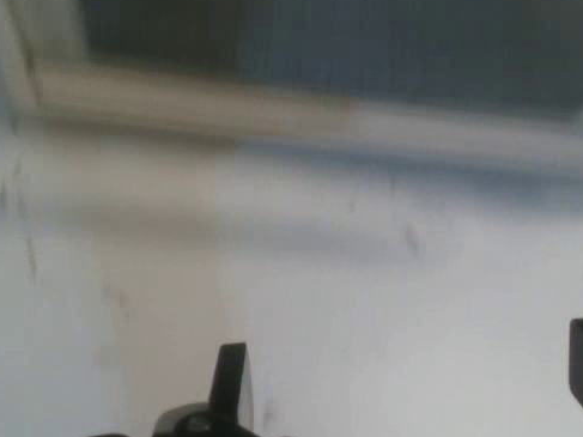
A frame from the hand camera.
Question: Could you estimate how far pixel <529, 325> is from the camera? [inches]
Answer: approx. 20.6 inches

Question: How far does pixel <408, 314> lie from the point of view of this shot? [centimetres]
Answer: approx. 51.1 centimetres

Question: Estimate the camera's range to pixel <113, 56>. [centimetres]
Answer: approx. 49.2 centimetres

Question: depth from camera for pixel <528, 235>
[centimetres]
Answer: approx. 55.4 centimetres

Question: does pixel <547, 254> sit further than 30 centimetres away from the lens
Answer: yes

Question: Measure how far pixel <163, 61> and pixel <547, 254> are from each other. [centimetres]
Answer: approx. 31.5 centimetres

